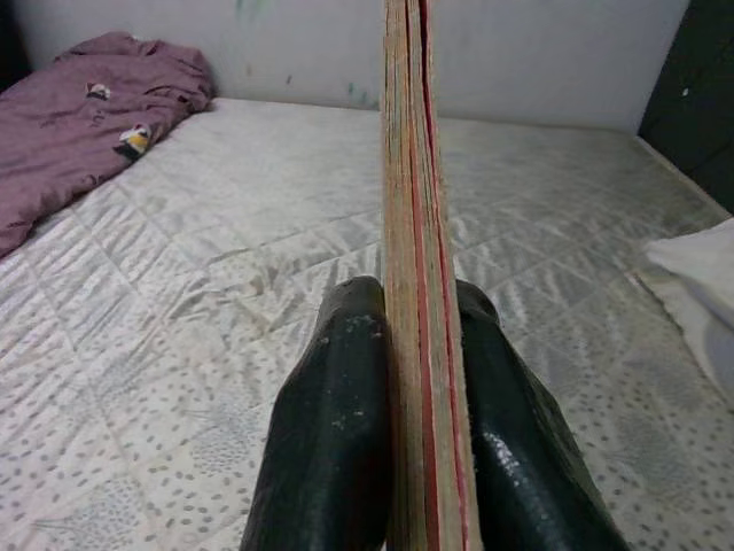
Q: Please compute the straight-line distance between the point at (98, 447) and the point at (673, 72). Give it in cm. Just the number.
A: 140.6
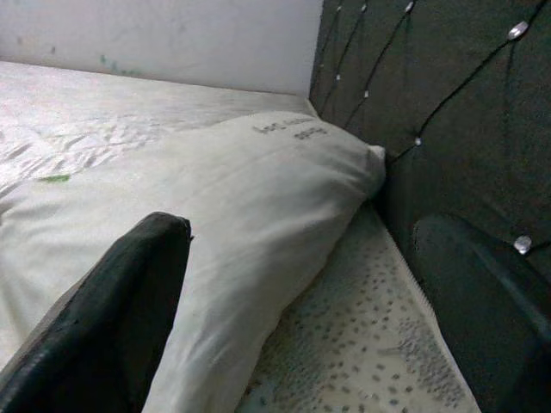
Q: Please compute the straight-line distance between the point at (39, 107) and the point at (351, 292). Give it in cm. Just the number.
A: 95.2
